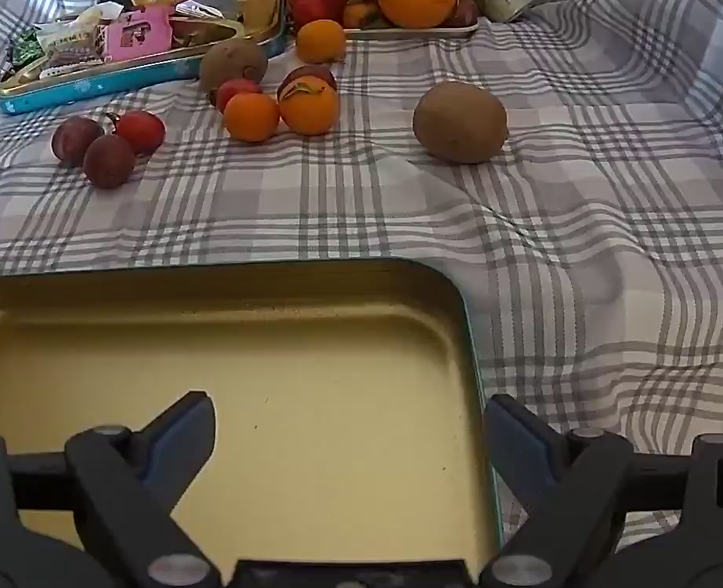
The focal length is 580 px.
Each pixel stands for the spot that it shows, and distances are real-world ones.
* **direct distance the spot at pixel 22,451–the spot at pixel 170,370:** 3.6 inches
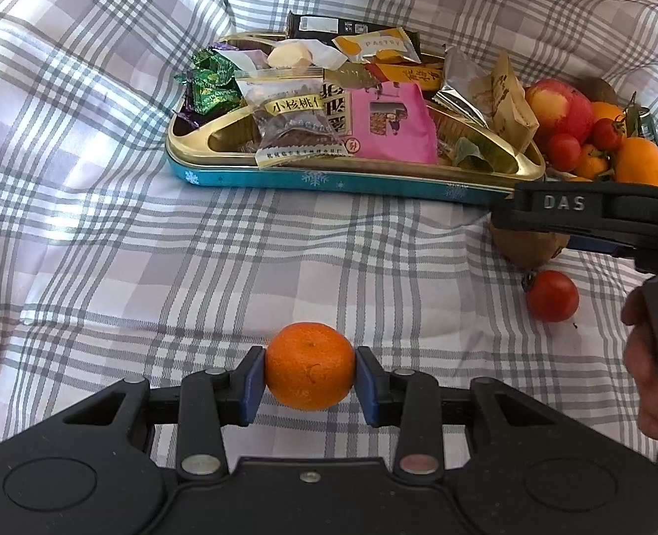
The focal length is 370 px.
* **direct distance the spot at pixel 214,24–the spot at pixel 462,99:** 10.3 inches
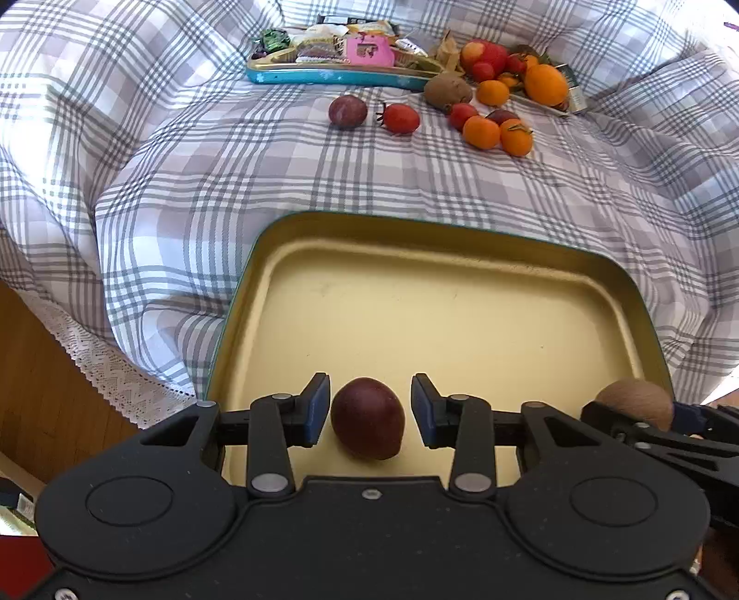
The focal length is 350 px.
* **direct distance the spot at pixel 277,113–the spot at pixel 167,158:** 5.0 inches
